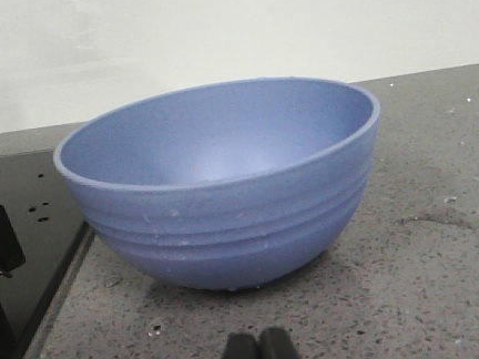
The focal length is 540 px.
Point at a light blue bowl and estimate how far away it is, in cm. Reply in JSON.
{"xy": [221, 185], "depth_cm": 19.7}
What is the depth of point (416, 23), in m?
0.569
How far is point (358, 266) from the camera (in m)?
0.265
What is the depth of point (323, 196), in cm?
20.9
